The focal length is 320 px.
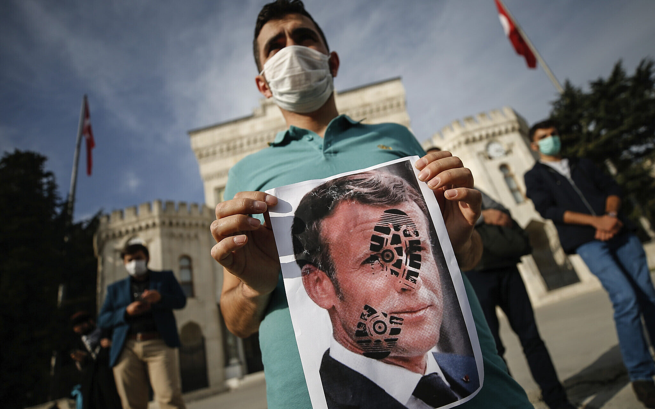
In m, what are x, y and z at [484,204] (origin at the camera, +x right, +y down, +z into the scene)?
(1.58, 0.00, 3.17)

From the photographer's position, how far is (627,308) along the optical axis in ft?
7.44

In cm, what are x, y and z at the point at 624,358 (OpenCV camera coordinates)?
(208, 108, 221)

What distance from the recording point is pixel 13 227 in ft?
47.4

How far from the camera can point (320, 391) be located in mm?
753

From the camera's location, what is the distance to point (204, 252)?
51.8 ft

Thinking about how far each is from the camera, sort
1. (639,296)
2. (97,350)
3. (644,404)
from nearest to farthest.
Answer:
1. (644,404)
2. (639,296)
3. (97,350)

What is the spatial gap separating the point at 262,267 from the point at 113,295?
3380 millimetres

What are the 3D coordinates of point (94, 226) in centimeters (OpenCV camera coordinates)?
(-1474, 137, 1998)

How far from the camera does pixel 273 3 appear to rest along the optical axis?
147 cm

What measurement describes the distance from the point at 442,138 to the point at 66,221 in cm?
2206

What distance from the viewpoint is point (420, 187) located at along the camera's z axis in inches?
35.5

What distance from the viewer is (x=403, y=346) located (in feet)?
2.57

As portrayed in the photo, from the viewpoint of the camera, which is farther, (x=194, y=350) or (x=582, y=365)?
(x=194, y=350)

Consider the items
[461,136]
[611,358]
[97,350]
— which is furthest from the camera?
[461,136]

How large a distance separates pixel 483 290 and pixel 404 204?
2.28m

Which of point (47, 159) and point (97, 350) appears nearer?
point (97, 350)

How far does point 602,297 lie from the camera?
8398 millimetres

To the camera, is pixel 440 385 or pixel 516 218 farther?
pixel 516 218

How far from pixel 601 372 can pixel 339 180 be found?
10.8 feet

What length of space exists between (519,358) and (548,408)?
188 cm

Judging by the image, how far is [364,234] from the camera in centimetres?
90

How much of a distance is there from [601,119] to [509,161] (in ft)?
30.9
